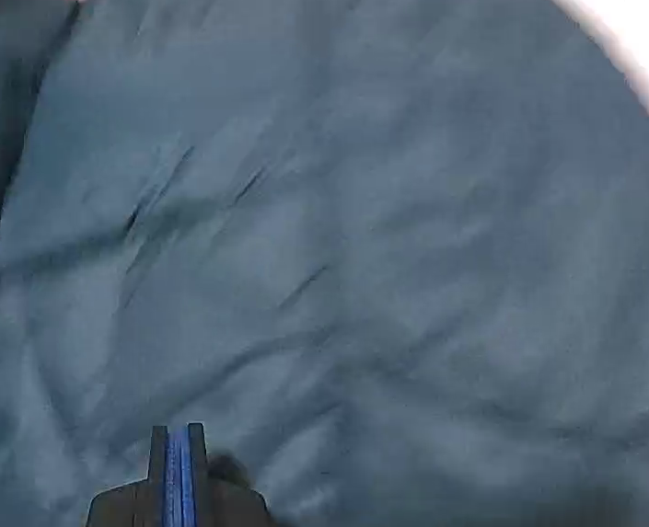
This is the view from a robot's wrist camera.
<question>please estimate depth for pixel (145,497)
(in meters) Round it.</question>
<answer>Its depth is about 0.09 meters.</answer>
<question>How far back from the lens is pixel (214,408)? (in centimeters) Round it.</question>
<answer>Around 14 centimeters.</answer>
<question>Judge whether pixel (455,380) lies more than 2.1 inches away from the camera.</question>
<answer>Yes</answer>
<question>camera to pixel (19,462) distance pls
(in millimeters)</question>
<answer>Its depth is about 146 millimeters.</answer>
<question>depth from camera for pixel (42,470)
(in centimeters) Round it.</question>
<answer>Maybe 14 centimeters.</answer>
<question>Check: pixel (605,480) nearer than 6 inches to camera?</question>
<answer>Yes</answer>
